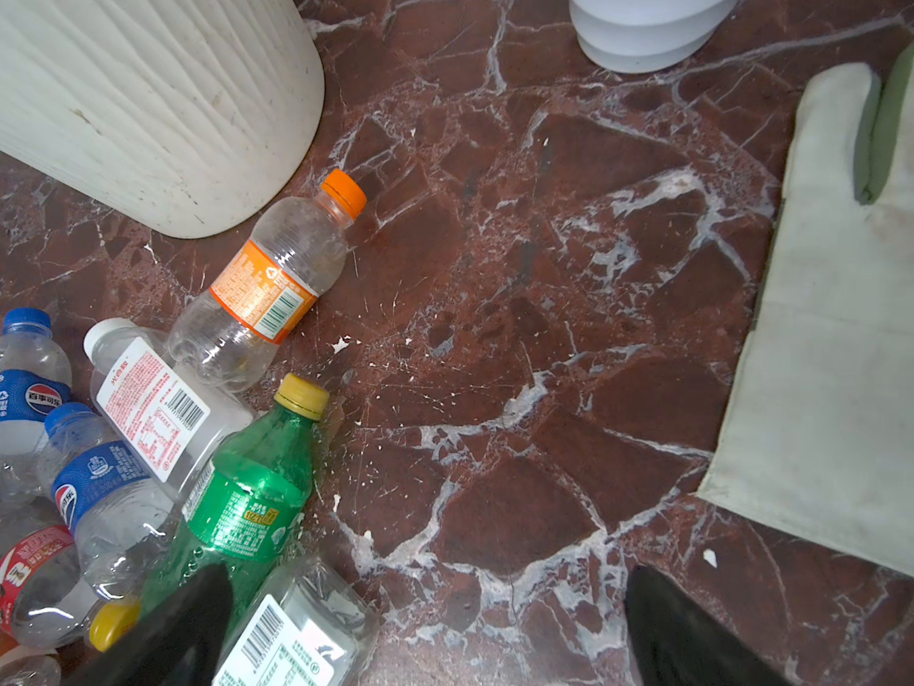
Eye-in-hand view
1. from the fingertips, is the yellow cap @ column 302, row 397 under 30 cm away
Yes.
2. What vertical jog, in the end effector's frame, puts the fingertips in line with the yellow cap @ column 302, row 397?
Down by 4.2 cm.
